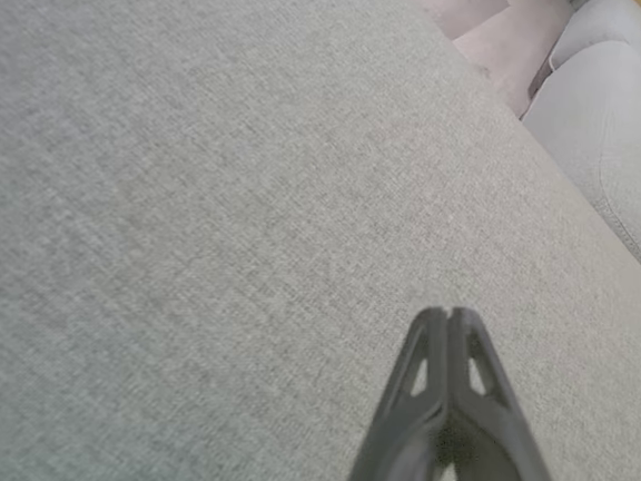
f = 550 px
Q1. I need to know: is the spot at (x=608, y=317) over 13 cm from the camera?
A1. yes

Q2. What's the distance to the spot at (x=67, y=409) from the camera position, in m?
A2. It's about 0.124 m away.

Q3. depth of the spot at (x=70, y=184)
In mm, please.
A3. Around 150 mm.

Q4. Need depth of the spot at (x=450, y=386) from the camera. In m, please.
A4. It's roughly 0.078 m from the lens.

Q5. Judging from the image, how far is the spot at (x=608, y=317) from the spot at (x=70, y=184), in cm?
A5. roughly 25.7 cm

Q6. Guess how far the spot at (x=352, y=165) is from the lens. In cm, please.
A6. Close to 21.4 cm.

